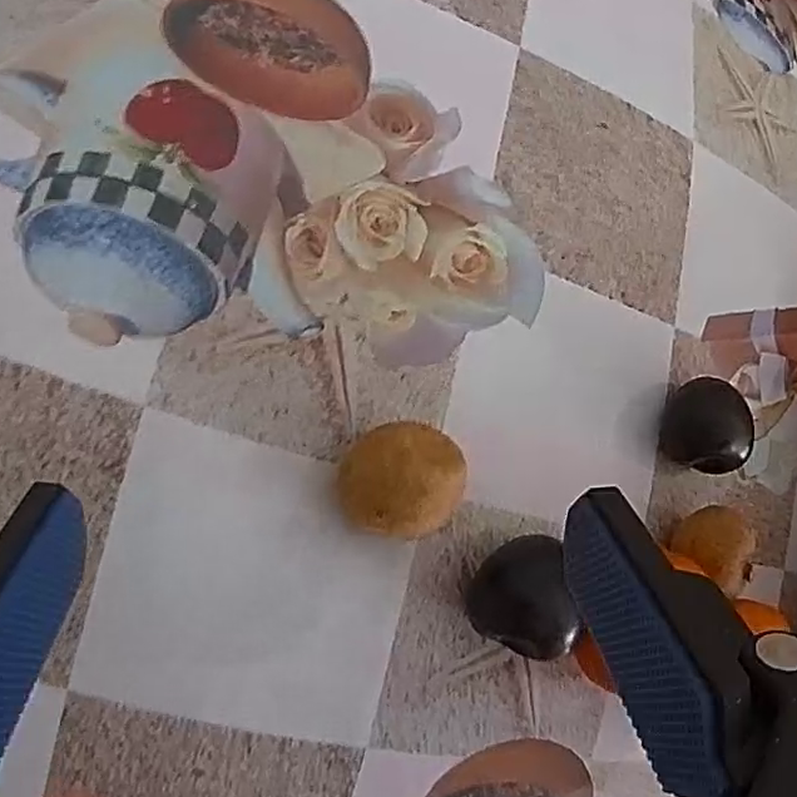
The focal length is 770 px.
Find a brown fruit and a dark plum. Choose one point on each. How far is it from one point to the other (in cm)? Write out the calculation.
Brown fruit: pixel (402, 478), depth: about 14.7 cm
Dark plum: pixel (525, 597), depth: about 15.0 cm
Offset in the image plane: about 4.0 cm
Depth offset = 15.0 - 14.7 = 0.3 cm
Total distance = sqrt(offset in the image plane^2 + depth offset^2) = sqrt(4.0^2 + 0.3^2) = 4.0 cm
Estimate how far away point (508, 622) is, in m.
0.150
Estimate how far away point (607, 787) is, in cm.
16.4
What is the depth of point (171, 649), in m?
0.143
